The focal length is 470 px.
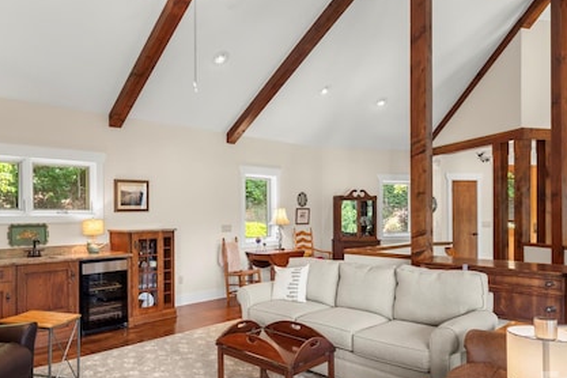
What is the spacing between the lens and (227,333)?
11.8ft

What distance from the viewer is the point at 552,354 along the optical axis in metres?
1.52

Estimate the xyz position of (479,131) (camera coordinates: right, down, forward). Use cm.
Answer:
(337, -102, 834)

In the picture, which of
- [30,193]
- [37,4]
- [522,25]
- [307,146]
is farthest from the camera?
[307,146]

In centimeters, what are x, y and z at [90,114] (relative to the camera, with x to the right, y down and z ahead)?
(-241, -93, 560)

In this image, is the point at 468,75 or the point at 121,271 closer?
the point at 121,271

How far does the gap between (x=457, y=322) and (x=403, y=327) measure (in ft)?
1.44

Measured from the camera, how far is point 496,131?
7.86 metres

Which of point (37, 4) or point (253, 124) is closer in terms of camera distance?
point (37, 4)

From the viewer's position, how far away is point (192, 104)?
6.29m

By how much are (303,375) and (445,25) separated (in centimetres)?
525

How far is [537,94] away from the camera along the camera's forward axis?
7.45 meters

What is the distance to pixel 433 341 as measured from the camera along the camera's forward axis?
3.23 m

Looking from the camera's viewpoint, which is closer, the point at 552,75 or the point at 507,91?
the point at 552,75

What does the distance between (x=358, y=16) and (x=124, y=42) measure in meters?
3.08

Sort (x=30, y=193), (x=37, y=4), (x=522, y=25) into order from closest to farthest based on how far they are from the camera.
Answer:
(x=37, y=4)
(x=30, y=193)
(x=522, y=25)

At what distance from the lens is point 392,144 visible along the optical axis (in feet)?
32.0

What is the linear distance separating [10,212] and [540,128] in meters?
7.40

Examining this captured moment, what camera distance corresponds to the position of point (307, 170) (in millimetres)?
8881

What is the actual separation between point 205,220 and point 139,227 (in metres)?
1.23

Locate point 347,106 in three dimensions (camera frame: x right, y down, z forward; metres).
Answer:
(1.09, -1.43, 8.10)

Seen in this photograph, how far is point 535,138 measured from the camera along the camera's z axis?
7273 millimetres

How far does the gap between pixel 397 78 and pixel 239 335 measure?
18.6 feet
